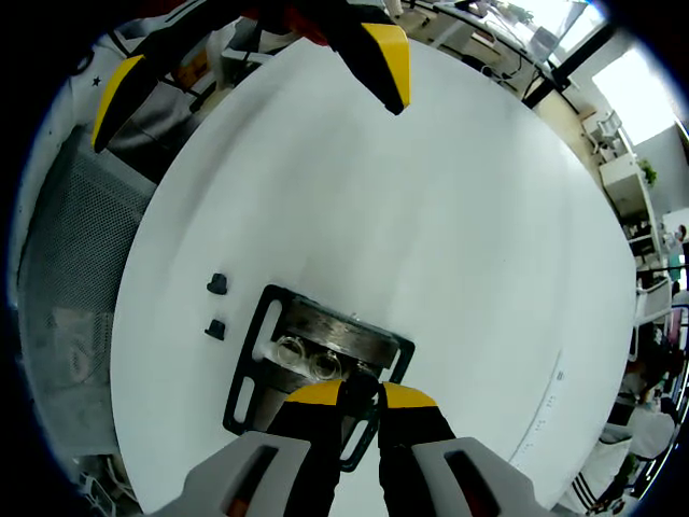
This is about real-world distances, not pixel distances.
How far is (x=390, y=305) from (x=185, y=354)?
201 mm

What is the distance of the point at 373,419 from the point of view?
17.8 cm

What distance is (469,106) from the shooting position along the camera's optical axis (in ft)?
0.800

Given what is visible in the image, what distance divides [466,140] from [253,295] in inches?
11.83

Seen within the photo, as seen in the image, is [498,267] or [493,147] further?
[493,147]

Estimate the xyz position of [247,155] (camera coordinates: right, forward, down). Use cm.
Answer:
(-11.0, 19.2, -11.9)

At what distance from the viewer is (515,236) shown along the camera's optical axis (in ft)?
0.738

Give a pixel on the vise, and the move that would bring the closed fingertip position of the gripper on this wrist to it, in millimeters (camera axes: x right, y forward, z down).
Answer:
(245, 367), offset (-98, 43, 20)

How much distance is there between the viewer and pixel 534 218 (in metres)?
0.235

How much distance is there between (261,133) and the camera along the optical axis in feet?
0.643

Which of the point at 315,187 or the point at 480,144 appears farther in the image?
the point at 480,144

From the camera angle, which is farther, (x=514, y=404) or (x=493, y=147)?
(x=493, y=147)

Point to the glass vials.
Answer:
[292,349]

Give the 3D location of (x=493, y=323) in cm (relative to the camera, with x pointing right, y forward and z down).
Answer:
(14.8, 20.9, 5.5)

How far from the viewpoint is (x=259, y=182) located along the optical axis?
0.191 m

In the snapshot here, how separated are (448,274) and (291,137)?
8.27 inches

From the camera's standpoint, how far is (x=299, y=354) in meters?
0.135

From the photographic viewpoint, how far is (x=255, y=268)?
183 mm

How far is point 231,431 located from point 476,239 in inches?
12.40
